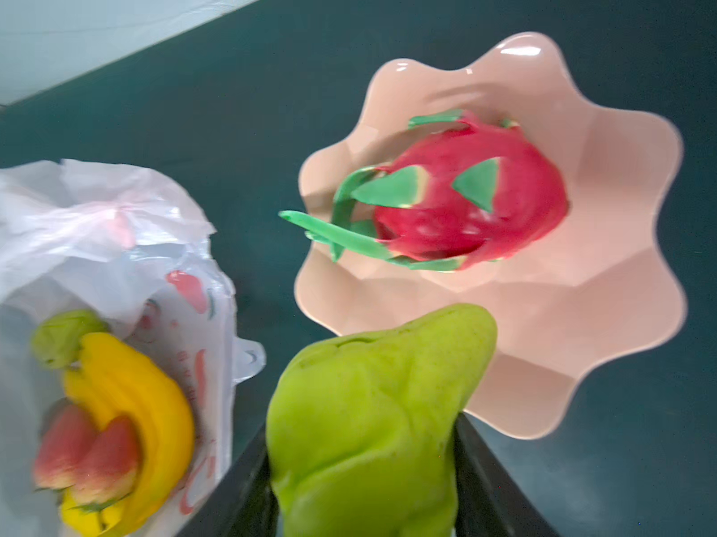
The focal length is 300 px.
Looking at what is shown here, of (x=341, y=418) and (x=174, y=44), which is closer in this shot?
(x=341, y=418)

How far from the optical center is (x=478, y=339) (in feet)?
0.33

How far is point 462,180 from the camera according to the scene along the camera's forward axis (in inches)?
6.57

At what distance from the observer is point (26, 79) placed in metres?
0.50

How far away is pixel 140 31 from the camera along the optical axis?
1.382 ft

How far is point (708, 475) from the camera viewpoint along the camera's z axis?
209mm

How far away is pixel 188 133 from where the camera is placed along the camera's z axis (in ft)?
1.26

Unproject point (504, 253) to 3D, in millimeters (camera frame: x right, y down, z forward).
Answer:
(94, -9, 198)

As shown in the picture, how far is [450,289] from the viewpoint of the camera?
0.27 m

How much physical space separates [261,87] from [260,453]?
37.6cm

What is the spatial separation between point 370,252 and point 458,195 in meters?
0.07

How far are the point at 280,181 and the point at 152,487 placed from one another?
31.2cm

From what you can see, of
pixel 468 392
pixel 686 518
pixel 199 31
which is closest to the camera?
pixel 468 392

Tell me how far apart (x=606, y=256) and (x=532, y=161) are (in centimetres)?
8.1

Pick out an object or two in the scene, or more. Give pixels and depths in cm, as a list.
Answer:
- green pear (367,418): 7.9 cm
- small green fruit (60,337): 34.4 cm
- dragon fruit (469,209): 17.7 cm

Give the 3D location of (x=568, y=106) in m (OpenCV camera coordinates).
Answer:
(0.140, -0.101, 0.202)

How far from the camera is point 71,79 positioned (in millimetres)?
473

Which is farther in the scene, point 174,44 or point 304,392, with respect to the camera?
point 174,44
